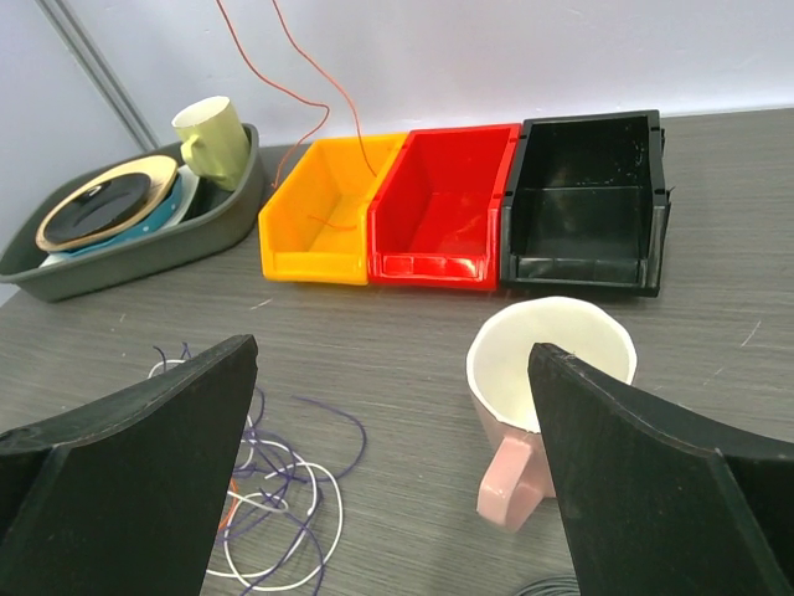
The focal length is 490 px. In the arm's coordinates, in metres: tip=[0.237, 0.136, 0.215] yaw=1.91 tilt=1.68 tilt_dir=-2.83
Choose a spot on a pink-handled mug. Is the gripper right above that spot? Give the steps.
Pink-handled mug: pixel (516, 481)
Going straight down, the gripper lands at: (490, 569)
Gap right in the picture ≈ 0.028 m
Gap up in the picture ≈ 0.006 m
Picture right, in the arm's axes = (cos(yaw), sin(yaw)) = (cos(1.91), sin(1.91)) = (-0.333, 0.943)
Picture up, in the arm's axes = (-sin(yaw), cos(yaw)) = (-0.943, -0.333)
Move = gap right * picture right + gap up * picture up = 0.028 * (-0.333, 0.943) + 0.006 * (-0.943, -0.333) = (-0.015, 0.024) m
Goal = tip + move = (0.237, 0.136) + (-0.015, 0.024) = (0.222, 0.160) m
Length of the move = sqrt((-0.015)^2 + 0.024^2) = 0.028 m
Lined up (within 0.02 m)? 0.028 >= 0.02, so no
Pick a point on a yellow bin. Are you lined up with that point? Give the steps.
Yellow bin: pixel (313, 220)
Going straight down, the gripper lands at: (490, 569)
Gap right in the picture ≈ -0.150 m
Gap up in the picture ≈ 0.368 m
Picture right, in the arm's axes = (cos(yaw), sin(yaw)) = (cos(1.91), sin(1.91)) = (-0.333, 0.943)
Picture up, in the arm's axes = (-sin(yaw), cos(yaw)) = (-0.943, -0.333)
Move = gap right * picture right + gap up * picture up = -0.150 * (-0.333, 0.943) + 0.368 * (-0.943, -0.333) = (-0.297, -0.264) m
Goal = tip + move = (0.237, 0.136) + (-0.297, -0.264) = (-0.060, -0.128) m
Length of the move = sqrt((-0.297)^2 + (-0.264)^2) = 0.397 m
Lined up (within 0.02 m)? 0.397 >= 0.02, so no
